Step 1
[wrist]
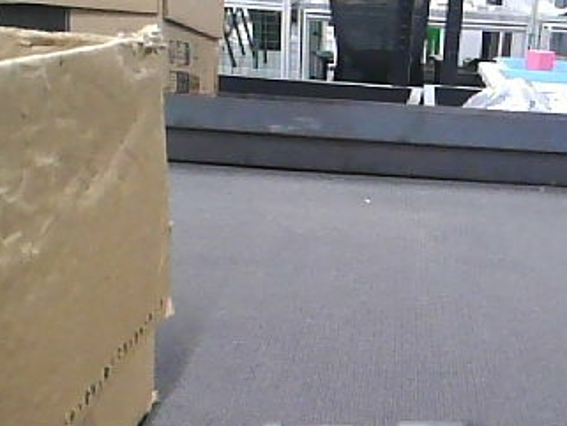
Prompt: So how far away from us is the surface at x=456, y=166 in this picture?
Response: 104.9 cm

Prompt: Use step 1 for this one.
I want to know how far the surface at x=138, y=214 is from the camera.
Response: 41.6 cm

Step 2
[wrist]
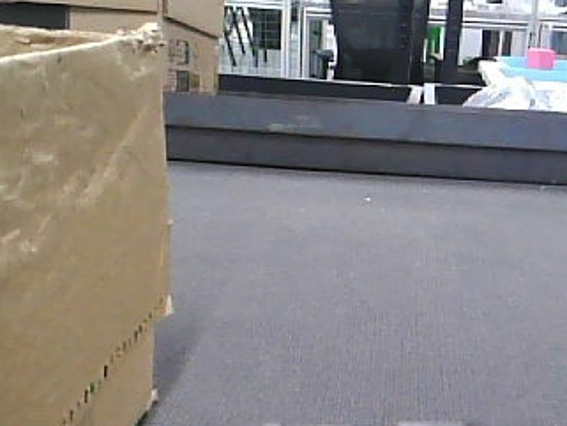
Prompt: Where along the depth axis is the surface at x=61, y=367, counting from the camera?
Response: 33.2 cm

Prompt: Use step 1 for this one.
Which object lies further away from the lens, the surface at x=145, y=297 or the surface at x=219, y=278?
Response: The surface at x=219, y=278

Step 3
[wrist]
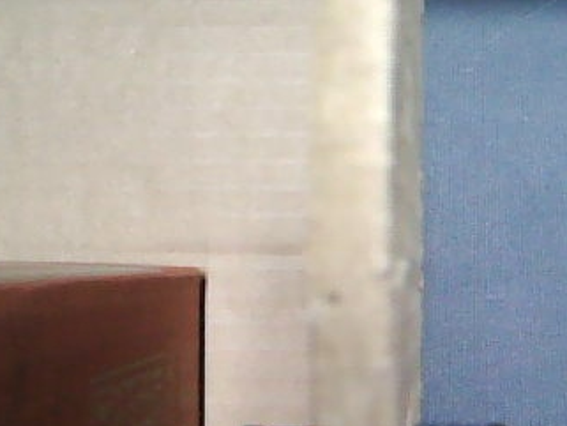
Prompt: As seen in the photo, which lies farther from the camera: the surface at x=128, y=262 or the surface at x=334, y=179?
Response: The surface at x=128, y=262

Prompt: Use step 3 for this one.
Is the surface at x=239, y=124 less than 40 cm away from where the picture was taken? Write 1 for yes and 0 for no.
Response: 1

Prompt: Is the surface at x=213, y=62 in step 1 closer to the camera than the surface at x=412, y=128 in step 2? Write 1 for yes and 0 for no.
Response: 0

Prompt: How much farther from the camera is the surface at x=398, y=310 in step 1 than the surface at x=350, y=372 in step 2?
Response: 9.4 cm

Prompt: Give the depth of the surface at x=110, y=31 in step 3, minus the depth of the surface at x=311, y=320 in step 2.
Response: -32.2 cm

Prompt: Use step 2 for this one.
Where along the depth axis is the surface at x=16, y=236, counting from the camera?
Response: 28.7 cm

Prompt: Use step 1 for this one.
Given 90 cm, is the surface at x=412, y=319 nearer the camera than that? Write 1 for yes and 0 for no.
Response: 1

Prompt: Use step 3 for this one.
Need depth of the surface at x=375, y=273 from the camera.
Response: 7.5 cm

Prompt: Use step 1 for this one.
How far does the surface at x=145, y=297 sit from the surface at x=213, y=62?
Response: 95.0 cm

